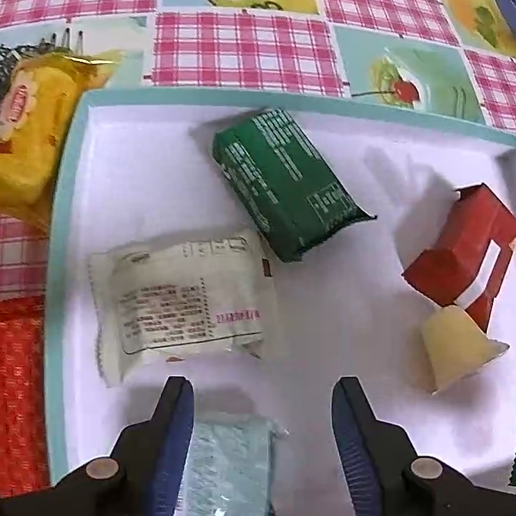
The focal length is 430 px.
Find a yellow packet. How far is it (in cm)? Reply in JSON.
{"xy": [25, 144], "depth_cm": 17.1}
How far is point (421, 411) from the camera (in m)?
0.215
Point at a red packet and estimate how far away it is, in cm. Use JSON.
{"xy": [466, 248], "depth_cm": 21.4}
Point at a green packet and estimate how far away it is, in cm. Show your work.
Position in the image: (289, 185)
Edges: (239, 118), (328, 239)
Apparent span = √((328 − 239)² + (239 − 118)²) = 150 px
Actual span ≈ 7.6 cm
Depth = focal length × actual span ÷ apparent span = 430 × 7.6 ÷ 150 = 21.8 cm
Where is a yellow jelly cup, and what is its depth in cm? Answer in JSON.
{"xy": [459, 352], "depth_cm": 19.6}
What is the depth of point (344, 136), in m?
0.246
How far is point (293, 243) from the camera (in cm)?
20.1
